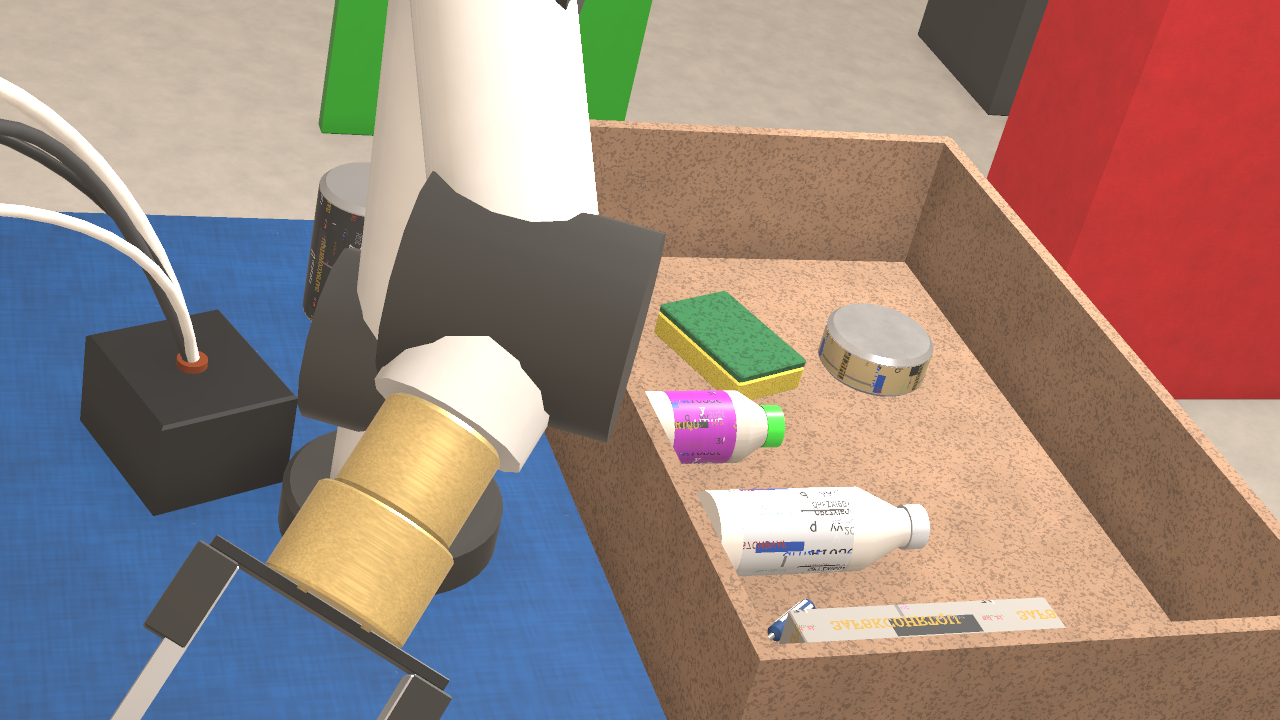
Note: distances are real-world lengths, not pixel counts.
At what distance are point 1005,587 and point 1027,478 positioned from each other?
0.140 meters

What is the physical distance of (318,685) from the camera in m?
1.111

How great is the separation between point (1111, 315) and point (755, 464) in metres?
2.082

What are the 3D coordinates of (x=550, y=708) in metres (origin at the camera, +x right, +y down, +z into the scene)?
(-0.052, 0.203, 1.135)

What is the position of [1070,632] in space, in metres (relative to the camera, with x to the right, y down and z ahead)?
(0.244, 0.154, 1.101)

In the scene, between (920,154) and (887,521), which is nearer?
(887,521)

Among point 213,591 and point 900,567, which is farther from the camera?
point 900,567

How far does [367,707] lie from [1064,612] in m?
0.488

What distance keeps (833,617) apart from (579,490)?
24.3 cm

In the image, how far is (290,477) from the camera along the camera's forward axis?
3.954 feet

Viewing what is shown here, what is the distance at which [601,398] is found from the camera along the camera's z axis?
0.899m

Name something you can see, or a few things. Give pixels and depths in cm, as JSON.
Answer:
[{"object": "can", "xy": [875, 349], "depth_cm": 147.6}, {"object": "bottle", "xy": [810, 528], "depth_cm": 125.0}]

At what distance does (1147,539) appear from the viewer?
1.353m

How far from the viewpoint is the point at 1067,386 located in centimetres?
144.5

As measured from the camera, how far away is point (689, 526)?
3.660ft

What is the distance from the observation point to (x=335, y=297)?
1120 millimetres

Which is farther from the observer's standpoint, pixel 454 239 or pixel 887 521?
pixel 887 521

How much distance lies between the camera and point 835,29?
4607 millimetres
